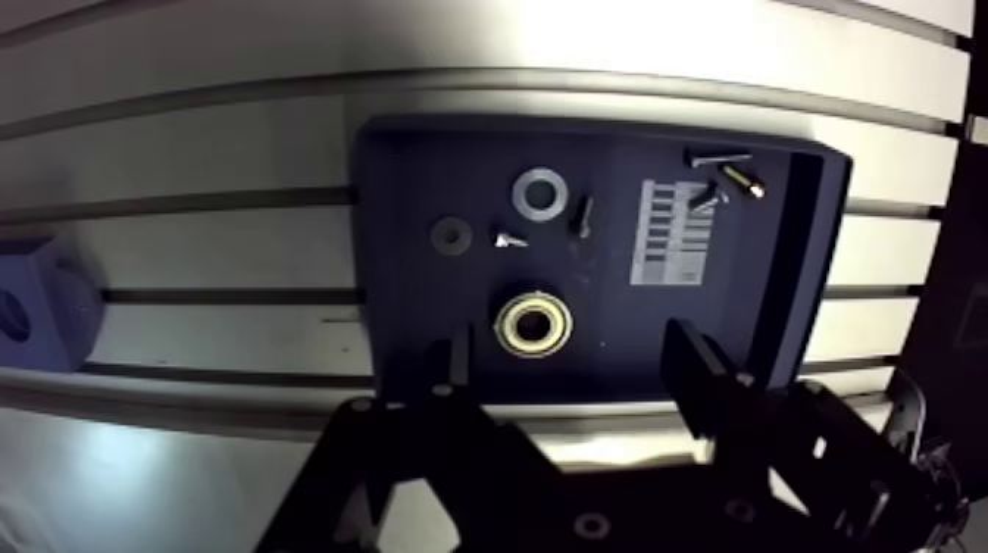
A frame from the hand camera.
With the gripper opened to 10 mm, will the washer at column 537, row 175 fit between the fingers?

Nope.

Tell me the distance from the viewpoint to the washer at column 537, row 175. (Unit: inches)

9.0

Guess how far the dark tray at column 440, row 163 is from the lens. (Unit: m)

0.230

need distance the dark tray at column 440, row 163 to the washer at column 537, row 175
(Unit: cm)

4.0

